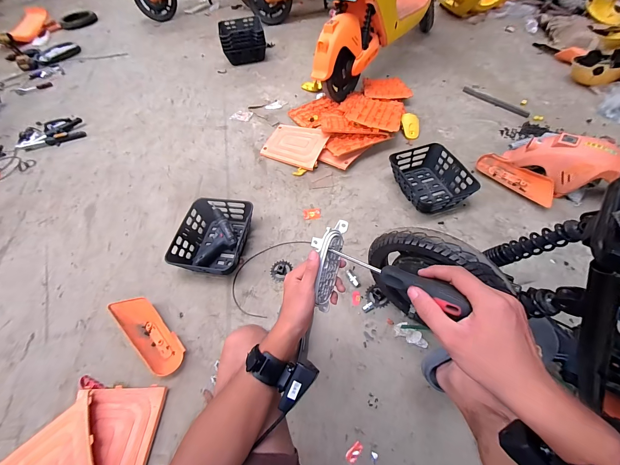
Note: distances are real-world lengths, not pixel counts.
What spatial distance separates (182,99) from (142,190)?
0.881 metres

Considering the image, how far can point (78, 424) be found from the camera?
739 millimetres

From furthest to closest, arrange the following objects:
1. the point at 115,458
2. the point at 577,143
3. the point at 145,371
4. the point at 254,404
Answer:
the point at 577,143, the point at 145,371, the point at 115,458, the point at 254,404

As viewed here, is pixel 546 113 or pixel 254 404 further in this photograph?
pixel 546 113

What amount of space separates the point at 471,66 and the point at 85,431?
2.709 meters

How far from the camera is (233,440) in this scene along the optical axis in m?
0.343

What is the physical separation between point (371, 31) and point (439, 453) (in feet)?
6.283

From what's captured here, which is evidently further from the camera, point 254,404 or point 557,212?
point 557,212

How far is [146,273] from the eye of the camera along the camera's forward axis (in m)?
1.092

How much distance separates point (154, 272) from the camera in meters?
1.092

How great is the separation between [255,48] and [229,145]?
99.1cm

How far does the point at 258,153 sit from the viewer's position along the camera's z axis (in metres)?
1.439

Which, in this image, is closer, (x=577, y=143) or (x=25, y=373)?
(x=25, y=373)

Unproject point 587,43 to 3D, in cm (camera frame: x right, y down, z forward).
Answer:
(179.0, -122.3, 171.5)

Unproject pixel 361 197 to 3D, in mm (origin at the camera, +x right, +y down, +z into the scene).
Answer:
(236, -162, 1223)

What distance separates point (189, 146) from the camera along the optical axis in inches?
59.63

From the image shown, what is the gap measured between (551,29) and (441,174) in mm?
1720

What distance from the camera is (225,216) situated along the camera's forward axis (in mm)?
1133

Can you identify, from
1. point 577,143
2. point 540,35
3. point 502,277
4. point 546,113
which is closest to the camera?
point 502,277

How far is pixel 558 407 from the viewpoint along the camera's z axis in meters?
0.215

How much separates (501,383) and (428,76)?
2128 mm

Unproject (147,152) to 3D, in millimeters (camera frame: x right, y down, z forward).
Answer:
(-935, -463, 1531)

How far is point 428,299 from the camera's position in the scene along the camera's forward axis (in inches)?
10.90
